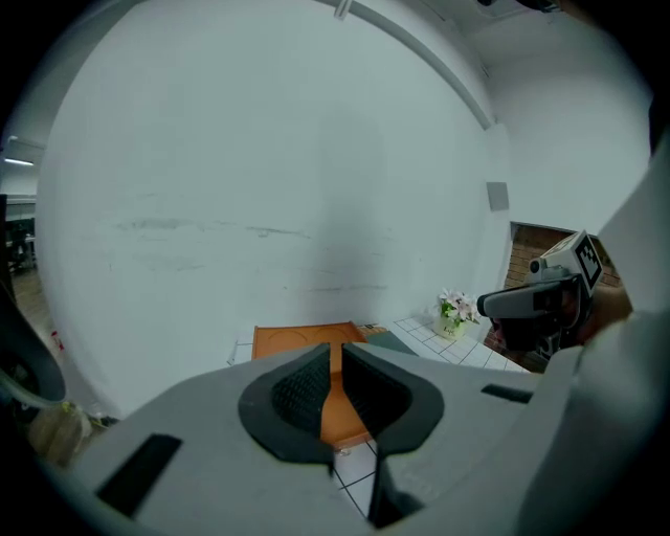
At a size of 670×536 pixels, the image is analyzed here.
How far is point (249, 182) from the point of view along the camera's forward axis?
12.61 inches

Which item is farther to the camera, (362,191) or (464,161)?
(464,161)

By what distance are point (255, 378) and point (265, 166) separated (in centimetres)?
41.6

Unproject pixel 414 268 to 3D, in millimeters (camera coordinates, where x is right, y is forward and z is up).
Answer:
(319, 610, -5)

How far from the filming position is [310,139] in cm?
34.5

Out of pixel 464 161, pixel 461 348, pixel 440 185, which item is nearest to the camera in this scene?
pixel 461 348

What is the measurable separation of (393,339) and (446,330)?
233mm

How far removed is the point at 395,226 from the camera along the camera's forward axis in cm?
52.2

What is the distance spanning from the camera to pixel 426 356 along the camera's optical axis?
400mm

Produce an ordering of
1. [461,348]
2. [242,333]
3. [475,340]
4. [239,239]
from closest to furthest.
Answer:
[239,239]
[242,333]
[461,348]
[475,340]

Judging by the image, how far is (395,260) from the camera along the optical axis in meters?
0.56

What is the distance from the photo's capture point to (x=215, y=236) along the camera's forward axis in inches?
12.51

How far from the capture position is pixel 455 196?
2.103ft

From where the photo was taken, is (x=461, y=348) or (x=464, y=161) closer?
(x=461, y=348)

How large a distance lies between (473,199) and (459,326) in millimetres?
777

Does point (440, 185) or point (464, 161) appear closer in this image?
point (440, 185)

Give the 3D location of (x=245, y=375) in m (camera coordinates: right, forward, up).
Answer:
(-0.044, 0.062, -0.052)

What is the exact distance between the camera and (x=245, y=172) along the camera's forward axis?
31.0 centimetres

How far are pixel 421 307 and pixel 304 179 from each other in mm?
721

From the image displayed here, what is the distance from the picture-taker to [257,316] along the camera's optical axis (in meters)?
0.40

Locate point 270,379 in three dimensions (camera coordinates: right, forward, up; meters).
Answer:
(-0.030, 0.061, -0.052)

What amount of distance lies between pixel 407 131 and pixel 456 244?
608 mm

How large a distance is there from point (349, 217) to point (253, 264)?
290 mm
